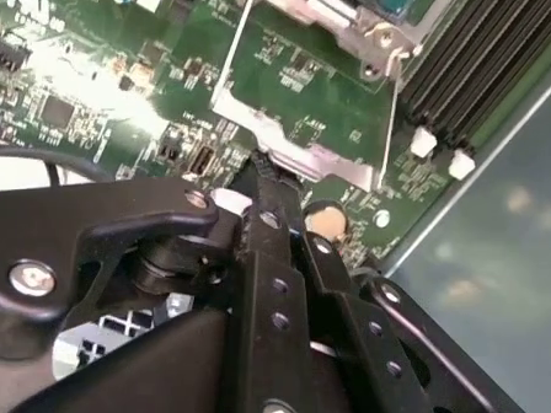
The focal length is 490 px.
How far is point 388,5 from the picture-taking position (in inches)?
7.03

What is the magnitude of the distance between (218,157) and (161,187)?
95mm

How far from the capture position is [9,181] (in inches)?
8.33

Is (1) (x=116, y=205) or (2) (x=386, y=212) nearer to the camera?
(1) (x=116, y=205)

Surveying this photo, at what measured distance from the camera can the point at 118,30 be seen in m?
0.175

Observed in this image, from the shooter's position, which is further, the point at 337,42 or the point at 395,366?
the point at 337,42

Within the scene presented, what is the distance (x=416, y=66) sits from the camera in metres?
0.196

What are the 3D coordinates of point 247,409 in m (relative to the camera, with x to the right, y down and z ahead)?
(-0.004, 0.026, 0.061)

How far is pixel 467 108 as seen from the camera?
207 mm

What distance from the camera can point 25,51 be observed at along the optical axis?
17.4cm

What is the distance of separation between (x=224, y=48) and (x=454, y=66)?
8.9 cm

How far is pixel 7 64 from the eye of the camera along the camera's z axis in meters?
0.173

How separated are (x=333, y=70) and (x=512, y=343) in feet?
0.380

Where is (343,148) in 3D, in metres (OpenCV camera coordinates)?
(0.028, -0.025, 0.210)

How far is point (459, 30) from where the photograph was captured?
189mm

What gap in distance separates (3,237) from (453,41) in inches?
6.90

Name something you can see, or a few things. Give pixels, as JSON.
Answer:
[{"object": "cpu cover", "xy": [314, 157]}]

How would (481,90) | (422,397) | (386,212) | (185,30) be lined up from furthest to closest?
(386,212) > (481,90) > (185,30) > (422,397)
